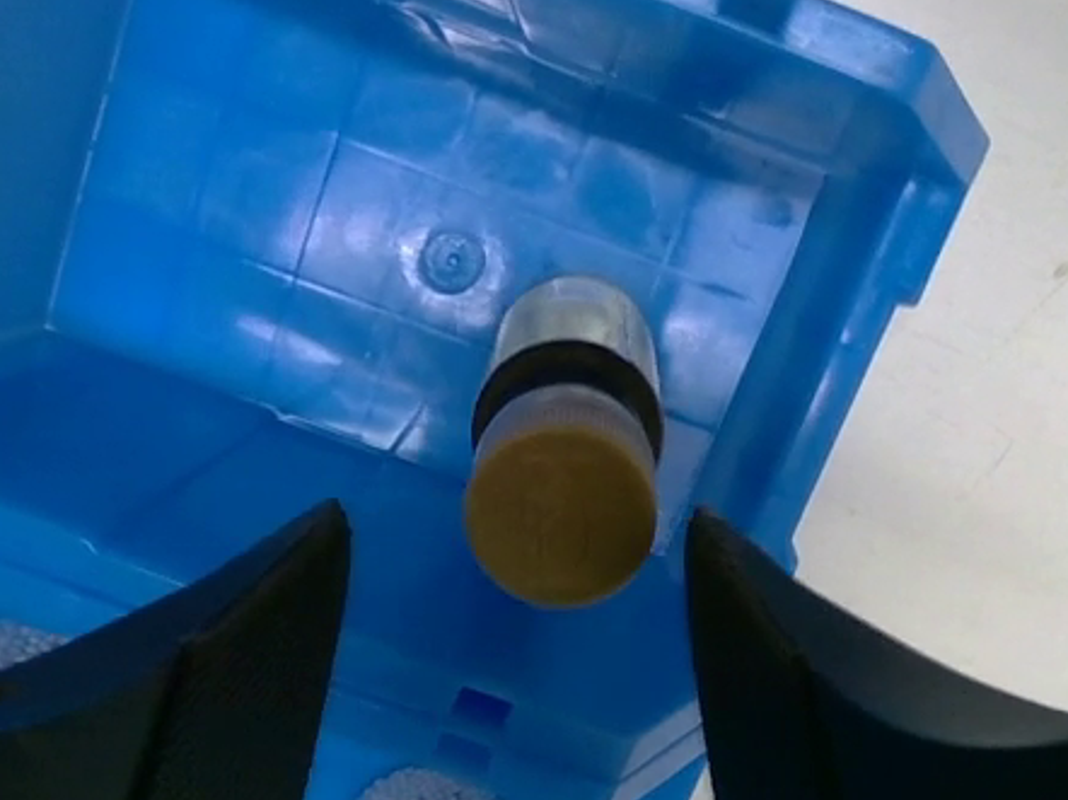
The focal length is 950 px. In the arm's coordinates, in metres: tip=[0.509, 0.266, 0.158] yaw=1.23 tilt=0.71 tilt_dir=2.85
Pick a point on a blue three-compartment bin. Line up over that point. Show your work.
Blue three-compartment bin: pixel (192, 136)
Where the gripper would land: (513, 520)
Offset right in the image ≈ -0.106 m
Offset up in the image ≈ 0.074 m
Image right, in the arm's axes = (cos(yaw), sin(yaw)) = (cos(1.23), sin(1.23)) = (0.334, 0.942)
Image up, in the arm's axes = (-sin(yaw), cos(yaw)) = (-0.942, 0.334)
Move = offset right · image right + offset up · image up = -0.106 · (0.334, 0.942) + 0.074 · (-0.942, 0.334) = (-0.105, -0.075) m
New position = tip + move = (0.509, 0.266) + (-0.105, -0.075) = (0.404, 0.191) m
Distance to move = √((-0.105)² + (-0.075)²) = 0.129 m
Lined up already (within 0.02 m)? 0.129 ≥ 0.02, so no
